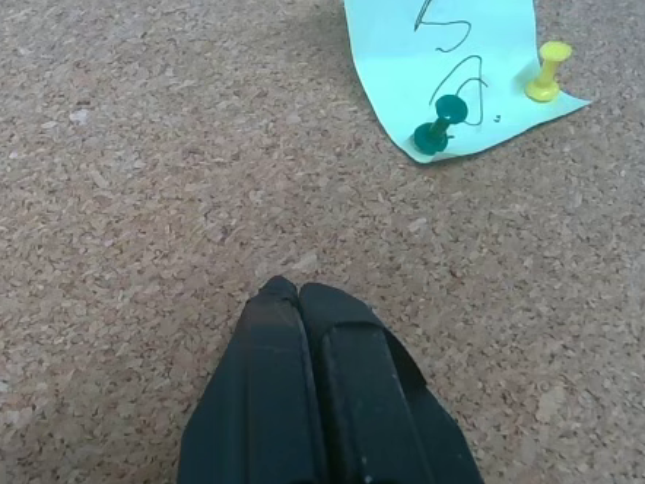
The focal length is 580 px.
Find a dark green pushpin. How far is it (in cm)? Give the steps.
Position in the image: (431, 137)
Edge pixels: (420, 152), (460, 98)
Size in the image = √((460 − 420)² + (152 − 98)²) = 67 px
True size ≈ 1.4 cm
Distance = focal length × true size ÷ size in the image = 580 × 1.4 ÷ 67 = 12.1 cm
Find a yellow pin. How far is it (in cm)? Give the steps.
Position in the image: (540, 89)
Edge pixels: (538, 101), (560, 43)
Size in the image = √((560 − 538)² + (101 − 43)²) = 62 px
True size ≈ 1.4 cm
Distance = focal length × true size ÷ size in the image = 580 × 1.4 ÷ 62 = 13.1 cm
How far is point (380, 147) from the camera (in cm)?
12.8
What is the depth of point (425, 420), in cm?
6.6
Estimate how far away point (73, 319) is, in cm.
10.1
